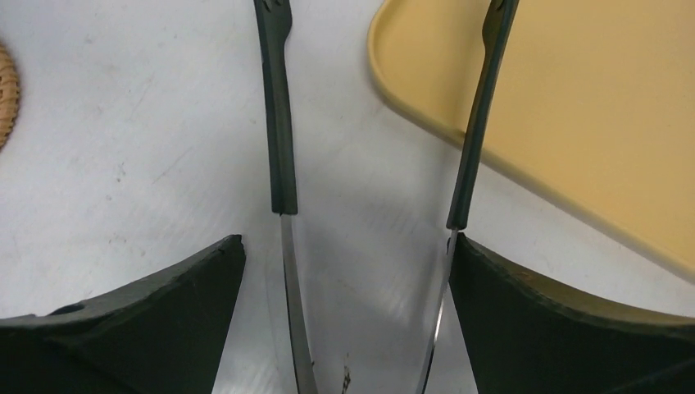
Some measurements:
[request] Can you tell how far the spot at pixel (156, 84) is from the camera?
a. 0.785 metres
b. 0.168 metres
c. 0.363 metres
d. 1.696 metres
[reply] b. 0.168 metres
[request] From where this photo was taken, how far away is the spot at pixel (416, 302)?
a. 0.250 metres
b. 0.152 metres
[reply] b. 0.152 metres
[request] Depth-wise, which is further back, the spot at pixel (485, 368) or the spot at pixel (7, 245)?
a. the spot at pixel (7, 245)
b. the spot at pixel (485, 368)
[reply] a. the spot at pixel (7, 245)
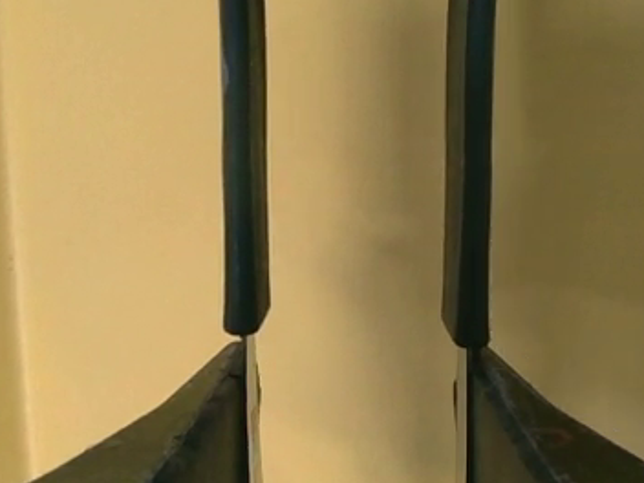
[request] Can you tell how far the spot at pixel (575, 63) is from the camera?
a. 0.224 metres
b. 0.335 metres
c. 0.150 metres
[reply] c. 0.150 metres
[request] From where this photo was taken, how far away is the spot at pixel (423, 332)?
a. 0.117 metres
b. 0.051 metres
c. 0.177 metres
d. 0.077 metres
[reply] c. 0.177 metres
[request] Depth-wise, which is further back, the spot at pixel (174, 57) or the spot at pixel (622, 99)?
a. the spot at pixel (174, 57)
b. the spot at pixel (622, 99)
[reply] a. the spot at pixel (174, 57)
